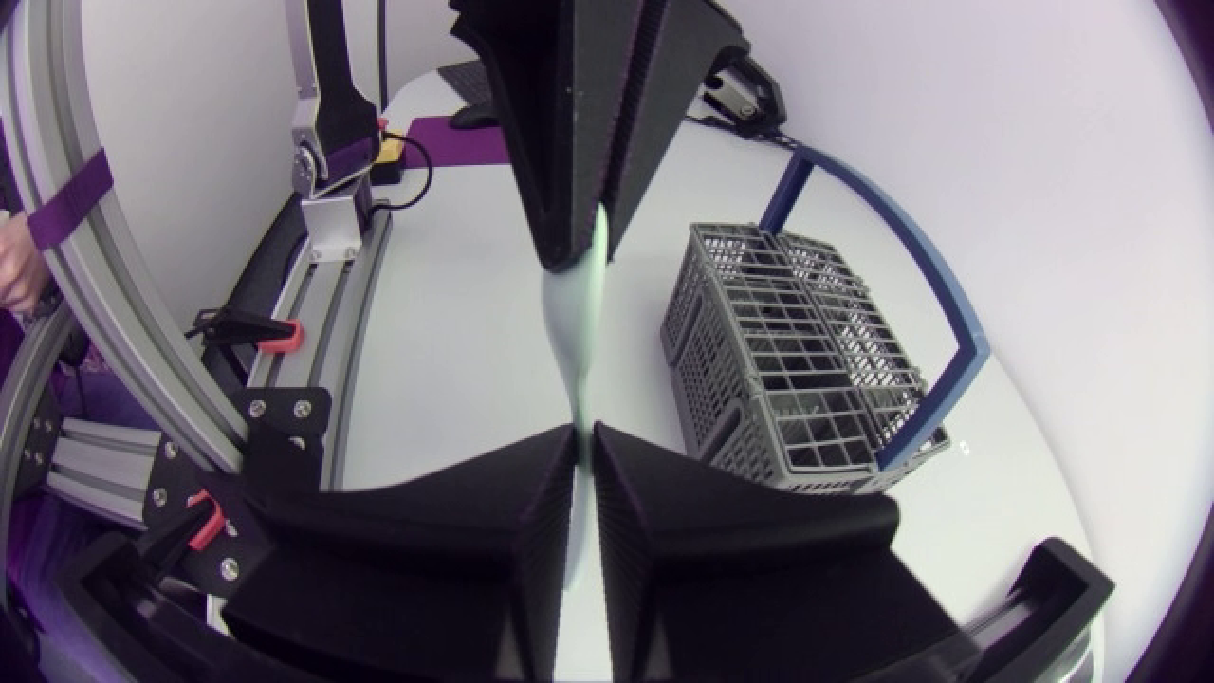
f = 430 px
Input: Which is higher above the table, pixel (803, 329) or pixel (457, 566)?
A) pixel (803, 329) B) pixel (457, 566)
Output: B
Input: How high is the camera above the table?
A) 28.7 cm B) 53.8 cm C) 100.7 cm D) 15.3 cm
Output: A
